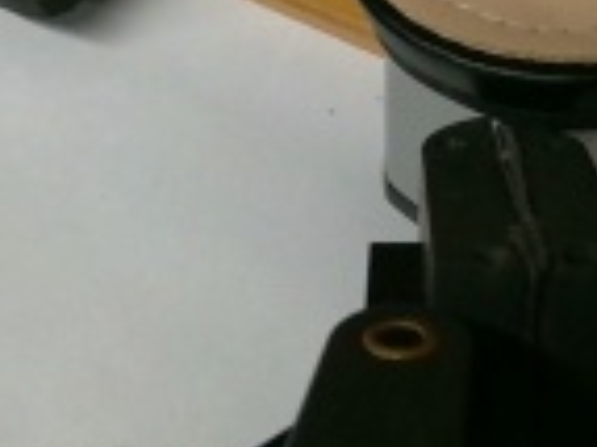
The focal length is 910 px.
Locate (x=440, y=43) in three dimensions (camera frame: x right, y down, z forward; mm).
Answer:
(14, -18, 89)

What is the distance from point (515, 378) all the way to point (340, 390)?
0.018m

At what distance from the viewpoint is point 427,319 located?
0.242 ft

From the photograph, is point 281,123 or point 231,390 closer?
point 231,390

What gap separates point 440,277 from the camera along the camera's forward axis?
77mm

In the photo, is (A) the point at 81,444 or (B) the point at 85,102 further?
(B) the point at 85,102

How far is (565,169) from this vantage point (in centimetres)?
8.5

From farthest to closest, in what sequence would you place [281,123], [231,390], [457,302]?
[281,123] → [231,390] → [457,302]

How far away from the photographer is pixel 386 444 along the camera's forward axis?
0.204ft

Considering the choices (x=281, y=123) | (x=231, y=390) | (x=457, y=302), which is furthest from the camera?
(x=281, y=123)

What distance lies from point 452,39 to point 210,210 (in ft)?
0.292

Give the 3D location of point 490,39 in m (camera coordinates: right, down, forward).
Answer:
(0.019, -0.018, 0.088)

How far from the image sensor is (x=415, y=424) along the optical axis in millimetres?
64

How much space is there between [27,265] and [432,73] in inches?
4.29

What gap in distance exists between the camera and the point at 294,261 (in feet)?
0.528

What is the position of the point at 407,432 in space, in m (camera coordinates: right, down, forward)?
(0.008, 0.014, 0.063)

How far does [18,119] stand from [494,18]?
0.131 meters

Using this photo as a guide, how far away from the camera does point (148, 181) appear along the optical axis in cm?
17.8

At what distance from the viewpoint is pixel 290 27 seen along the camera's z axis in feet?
0.608

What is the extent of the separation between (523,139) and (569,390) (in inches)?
1.05

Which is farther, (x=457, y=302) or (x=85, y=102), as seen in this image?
(x=85, y=102)

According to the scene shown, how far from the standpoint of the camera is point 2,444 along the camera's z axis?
16.2 cm
